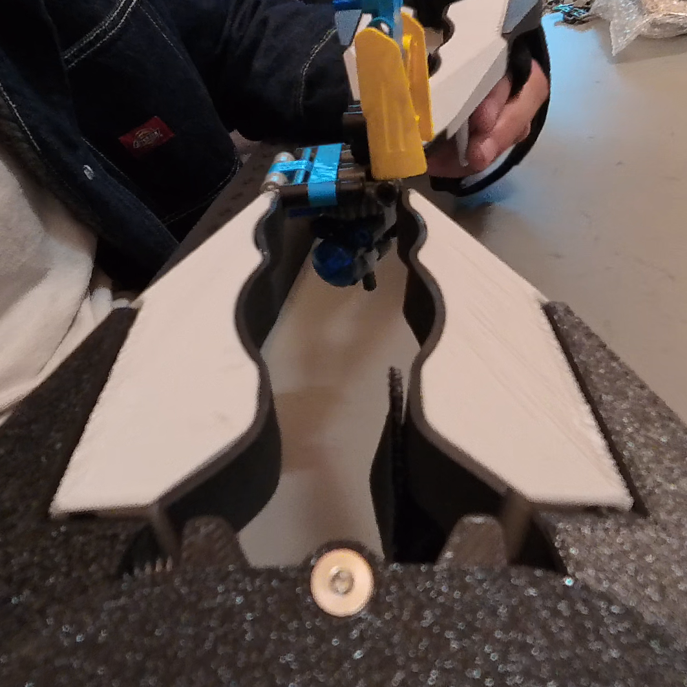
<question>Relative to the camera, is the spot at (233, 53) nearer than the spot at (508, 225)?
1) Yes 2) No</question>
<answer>2) No</answer>
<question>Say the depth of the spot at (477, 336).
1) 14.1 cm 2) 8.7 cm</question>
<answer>2) 8.7 cm</answer>
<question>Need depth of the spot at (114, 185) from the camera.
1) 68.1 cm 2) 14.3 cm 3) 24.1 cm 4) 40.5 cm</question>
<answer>4) 40.5 cm</answer>
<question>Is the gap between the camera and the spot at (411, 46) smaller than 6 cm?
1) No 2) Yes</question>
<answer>1) No</answer>
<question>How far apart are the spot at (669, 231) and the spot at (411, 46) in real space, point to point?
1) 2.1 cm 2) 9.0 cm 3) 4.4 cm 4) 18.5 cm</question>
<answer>4) 18.5 cm</answer>
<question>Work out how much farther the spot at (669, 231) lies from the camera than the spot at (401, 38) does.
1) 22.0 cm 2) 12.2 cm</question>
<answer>2) 12.2 cm</answer>
